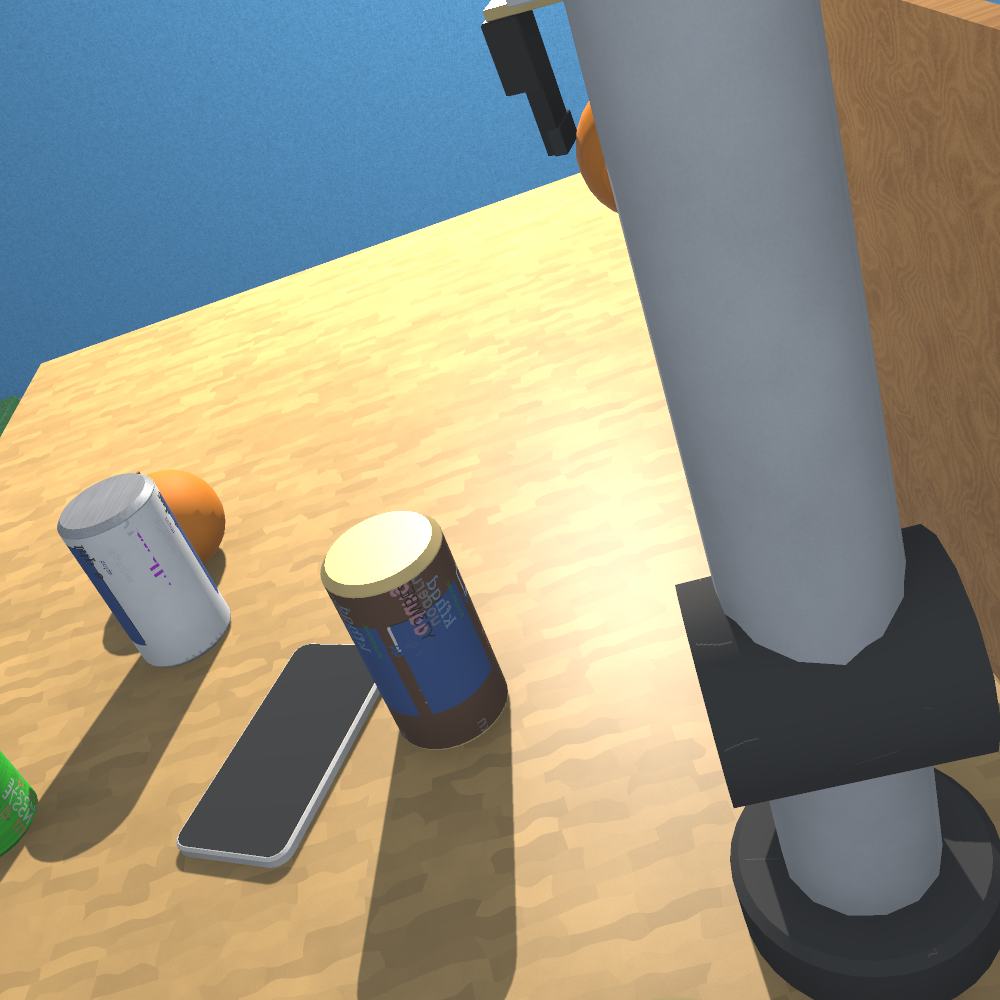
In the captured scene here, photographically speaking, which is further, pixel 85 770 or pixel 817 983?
pixel 85 770

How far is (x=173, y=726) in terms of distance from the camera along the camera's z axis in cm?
66.8

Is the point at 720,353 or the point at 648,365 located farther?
the point at 648,365

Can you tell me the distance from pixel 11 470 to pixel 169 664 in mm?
478

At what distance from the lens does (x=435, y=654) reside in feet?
1.769

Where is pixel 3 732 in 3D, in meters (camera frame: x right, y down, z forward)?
(-0.337, 0.158, 0.718)

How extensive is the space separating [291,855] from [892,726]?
340 millimetres

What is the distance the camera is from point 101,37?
10.113ft

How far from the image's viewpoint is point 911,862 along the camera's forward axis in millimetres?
382

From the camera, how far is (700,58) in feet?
0.807

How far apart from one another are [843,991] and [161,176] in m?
3.377

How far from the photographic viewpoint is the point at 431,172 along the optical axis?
318.2 cm

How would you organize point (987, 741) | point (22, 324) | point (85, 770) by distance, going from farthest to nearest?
point (22, 324) → point (85, 770) → point (987, 741)

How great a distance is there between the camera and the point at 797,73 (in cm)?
25.3

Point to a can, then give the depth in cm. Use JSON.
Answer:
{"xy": [145, 569], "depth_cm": 67.2}

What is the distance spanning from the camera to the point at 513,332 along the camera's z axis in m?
0.979

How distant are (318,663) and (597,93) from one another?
1.525ft

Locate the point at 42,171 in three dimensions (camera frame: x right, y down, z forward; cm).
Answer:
(-145.7, -104.6, 336.7)
